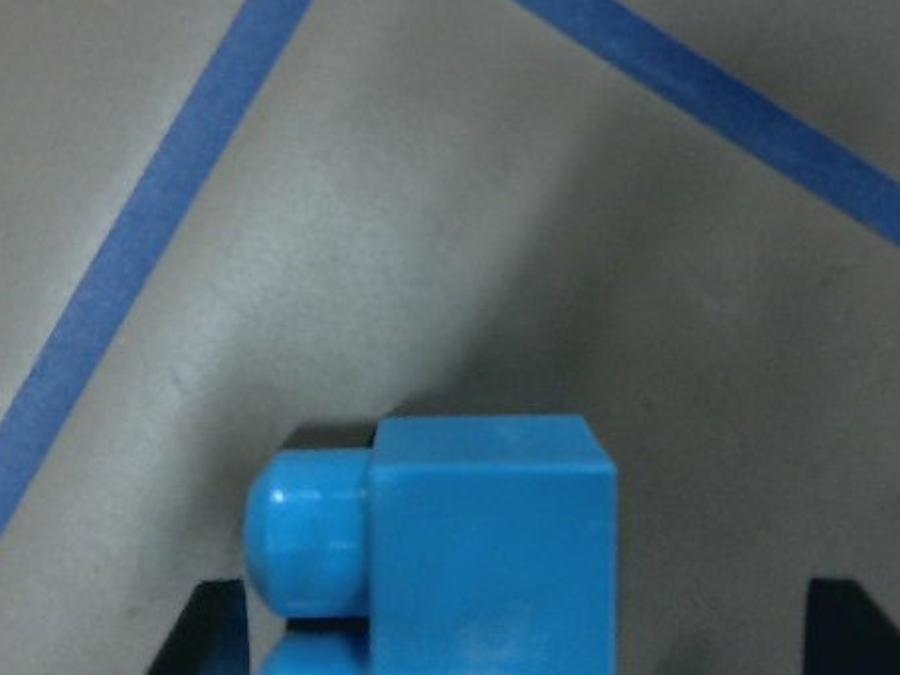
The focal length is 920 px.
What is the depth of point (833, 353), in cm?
17.0
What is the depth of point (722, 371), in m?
0.17
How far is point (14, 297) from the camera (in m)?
0.16
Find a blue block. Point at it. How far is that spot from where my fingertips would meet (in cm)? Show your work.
Where the fingertips would meet: at (533, 594), depth ≈ 16.0 cm
Blue block: at (467, 527), depth ≈ 13.8 cm
Forward = object depth − fingertip depth = 13.8 − 16.0 = -2.2 cm
Right of the fingertips ≈ -1.2 cm
Down from the fingertips ≈ -1.8 cm
Total distance = √(forward² + right² + down²) = √((-2.2)² + (-1.2)² + (-1.8)²) = 3.1 cm
